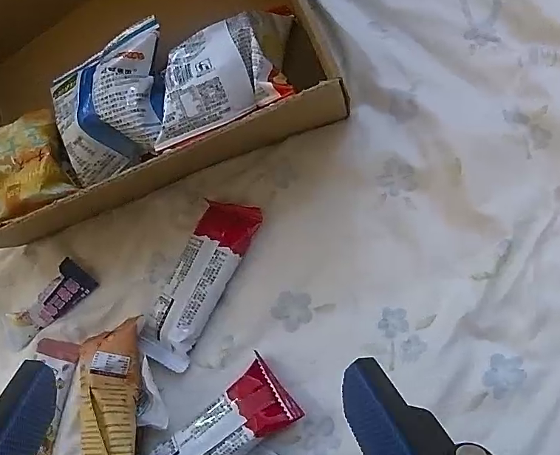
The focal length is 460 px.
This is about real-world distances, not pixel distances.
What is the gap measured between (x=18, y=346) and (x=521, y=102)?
1.260ft

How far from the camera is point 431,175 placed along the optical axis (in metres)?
0.241

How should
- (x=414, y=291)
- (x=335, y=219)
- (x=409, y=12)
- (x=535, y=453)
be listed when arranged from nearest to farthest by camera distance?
(x=535, y=453), (x=414, y=291), (x=335, y=219), (x=409, y=12)

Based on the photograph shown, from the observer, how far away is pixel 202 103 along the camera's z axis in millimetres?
236

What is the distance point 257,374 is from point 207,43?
0.605ft

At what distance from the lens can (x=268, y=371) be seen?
0.228 metres

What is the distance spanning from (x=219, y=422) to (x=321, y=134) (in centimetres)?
17.9

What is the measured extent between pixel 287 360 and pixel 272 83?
0.485 ft

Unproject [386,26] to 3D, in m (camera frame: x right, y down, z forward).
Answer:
(0.078, -0.137, 0.288)

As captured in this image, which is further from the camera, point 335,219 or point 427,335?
point 335,219

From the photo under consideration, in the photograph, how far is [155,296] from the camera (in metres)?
0.280

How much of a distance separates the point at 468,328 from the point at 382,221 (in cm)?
7.4

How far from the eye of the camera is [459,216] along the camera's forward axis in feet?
0.751

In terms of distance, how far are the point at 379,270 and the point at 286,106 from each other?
97 mm

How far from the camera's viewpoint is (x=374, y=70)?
27.5 cm

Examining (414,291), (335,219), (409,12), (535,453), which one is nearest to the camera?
(535,453)

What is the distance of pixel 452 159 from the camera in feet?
0.780

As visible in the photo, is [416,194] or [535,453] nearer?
[535,453]

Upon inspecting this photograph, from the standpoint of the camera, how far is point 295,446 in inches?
8.47

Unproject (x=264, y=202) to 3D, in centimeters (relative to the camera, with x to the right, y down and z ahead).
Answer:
(-1.0, -1.5, 27.6)

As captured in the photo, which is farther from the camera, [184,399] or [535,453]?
[184,399]

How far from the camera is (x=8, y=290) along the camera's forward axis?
1.060 ft

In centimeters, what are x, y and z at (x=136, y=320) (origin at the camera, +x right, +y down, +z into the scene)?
(-8.4, 5.5, 25.6)
